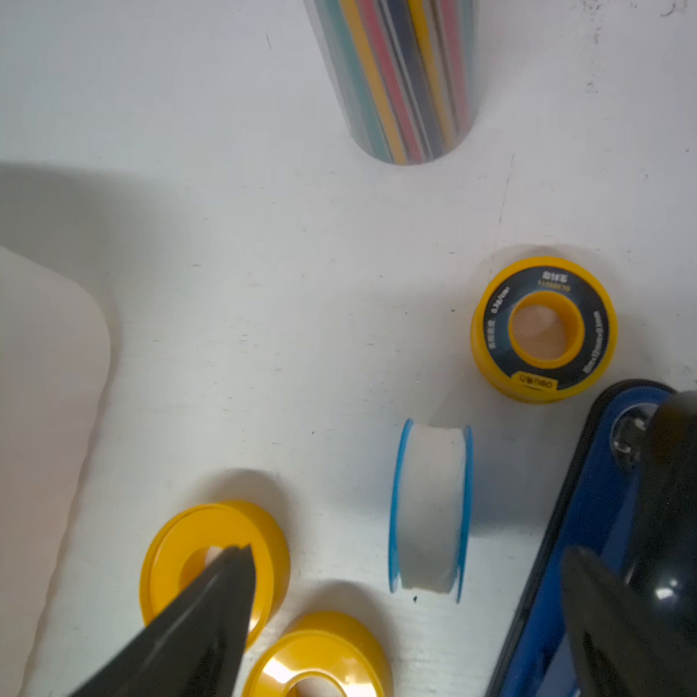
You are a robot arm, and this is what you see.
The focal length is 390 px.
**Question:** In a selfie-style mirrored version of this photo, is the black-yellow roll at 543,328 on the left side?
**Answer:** yes

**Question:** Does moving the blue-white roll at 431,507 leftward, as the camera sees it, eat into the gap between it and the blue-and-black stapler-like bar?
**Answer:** no

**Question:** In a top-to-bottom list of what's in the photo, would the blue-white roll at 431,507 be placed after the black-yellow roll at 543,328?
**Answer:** yes

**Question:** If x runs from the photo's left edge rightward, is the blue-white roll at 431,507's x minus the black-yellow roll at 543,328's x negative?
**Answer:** yes

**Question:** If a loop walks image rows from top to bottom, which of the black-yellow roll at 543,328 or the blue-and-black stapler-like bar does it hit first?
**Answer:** the black-yellow roll

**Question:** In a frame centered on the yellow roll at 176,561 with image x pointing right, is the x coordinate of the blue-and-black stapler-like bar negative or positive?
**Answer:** positive

